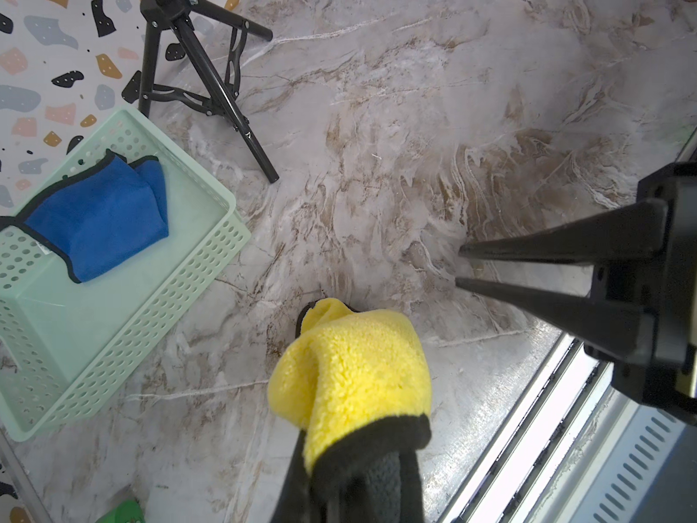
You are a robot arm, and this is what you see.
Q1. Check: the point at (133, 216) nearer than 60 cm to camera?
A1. Yep.

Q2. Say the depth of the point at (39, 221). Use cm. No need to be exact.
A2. 37 cm.

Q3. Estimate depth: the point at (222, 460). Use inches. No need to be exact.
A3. 13 in.

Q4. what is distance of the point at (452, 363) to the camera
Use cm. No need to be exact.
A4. 35 cm.

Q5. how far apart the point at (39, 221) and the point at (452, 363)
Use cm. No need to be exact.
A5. 56 cm.

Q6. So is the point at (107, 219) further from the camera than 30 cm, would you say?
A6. Yep.

